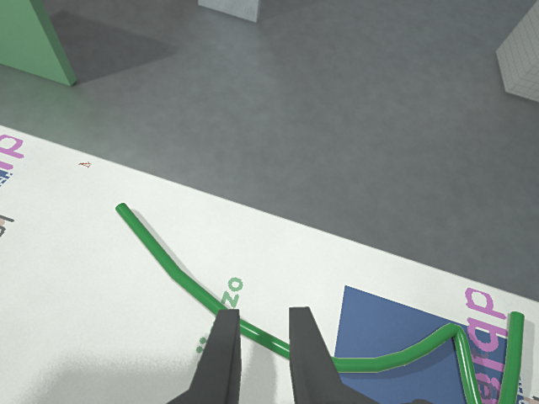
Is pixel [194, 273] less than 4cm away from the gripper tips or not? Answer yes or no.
no

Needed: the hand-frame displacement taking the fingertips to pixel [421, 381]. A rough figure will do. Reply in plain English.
Approximately 7cm to the right, 5cm down and 3cm forward.

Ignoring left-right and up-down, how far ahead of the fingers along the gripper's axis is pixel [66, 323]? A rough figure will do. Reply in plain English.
Approx. 4cm.

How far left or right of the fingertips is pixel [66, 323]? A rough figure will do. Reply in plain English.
Probably 9cm to the left.

